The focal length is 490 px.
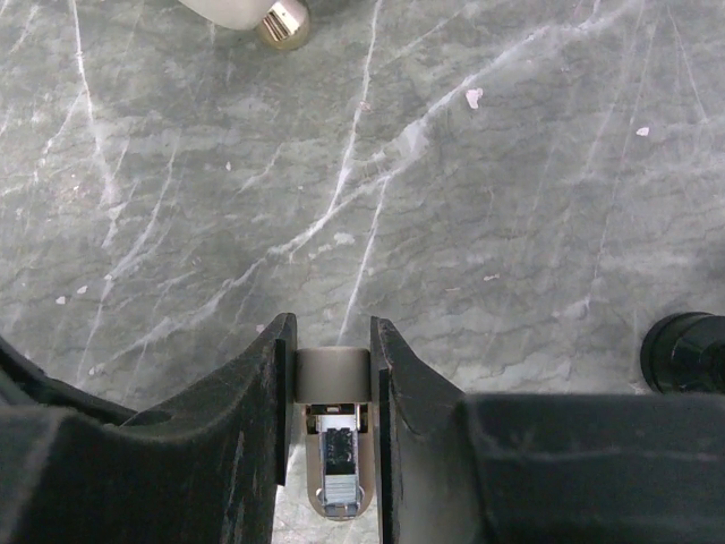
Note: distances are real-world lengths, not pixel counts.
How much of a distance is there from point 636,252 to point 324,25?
0.174 meters

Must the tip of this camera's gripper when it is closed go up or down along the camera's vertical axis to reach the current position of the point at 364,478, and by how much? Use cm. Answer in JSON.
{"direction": "down", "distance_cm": 6.2}

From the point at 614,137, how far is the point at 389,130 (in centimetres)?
10.1

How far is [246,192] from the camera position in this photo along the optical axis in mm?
222

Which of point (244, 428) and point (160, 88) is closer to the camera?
point (244, 428)

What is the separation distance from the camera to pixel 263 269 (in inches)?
8.64

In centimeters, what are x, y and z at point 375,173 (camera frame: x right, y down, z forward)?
(0.6, -4.4, 22.1)

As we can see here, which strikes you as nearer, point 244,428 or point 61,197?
point 244,428

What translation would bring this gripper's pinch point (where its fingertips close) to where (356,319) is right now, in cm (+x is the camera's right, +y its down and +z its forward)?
(0.5, 0.3, 6.8)

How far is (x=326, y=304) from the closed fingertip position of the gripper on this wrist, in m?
0.069

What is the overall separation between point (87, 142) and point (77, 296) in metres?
0.072

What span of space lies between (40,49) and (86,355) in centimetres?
14.7

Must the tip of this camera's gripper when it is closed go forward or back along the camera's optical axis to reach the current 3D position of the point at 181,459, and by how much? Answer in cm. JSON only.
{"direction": "back", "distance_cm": 10.0}

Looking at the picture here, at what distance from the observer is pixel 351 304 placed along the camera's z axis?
0.217m

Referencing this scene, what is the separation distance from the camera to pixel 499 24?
0.225 m

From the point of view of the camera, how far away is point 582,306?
8.46 inches

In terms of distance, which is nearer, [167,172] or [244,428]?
[244,428]

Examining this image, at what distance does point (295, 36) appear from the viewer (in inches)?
8.56

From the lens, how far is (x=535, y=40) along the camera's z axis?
224 mm

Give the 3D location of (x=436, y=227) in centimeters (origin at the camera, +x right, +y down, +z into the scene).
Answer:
(3.3, -2.0, 21.9)

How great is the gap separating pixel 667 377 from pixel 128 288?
23.2cm

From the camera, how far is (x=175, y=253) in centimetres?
22.1

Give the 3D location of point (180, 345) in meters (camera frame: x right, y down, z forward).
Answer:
(-0.081, 0.033, 0.218)

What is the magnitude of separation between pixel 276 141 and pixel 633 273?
0.169 m

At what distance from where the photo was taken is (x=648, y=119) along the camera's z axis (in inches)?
8.66
